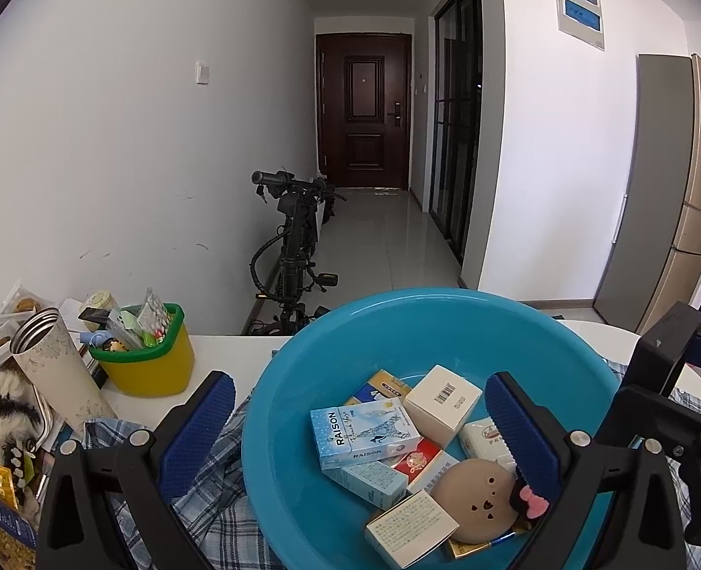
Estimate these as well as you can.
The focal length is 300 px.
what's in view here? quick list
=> A blue basin with small boxes and a brown round item with a face, plaid cloth, a yellow and green bin, a white table, a black bike, a door and a fridge.
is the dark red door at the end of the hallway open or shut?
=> The door is shut.
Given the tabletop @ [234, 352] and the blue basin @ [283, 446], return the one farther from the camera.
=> tabletop
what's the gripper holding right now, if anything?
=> nothing, jaws are empty
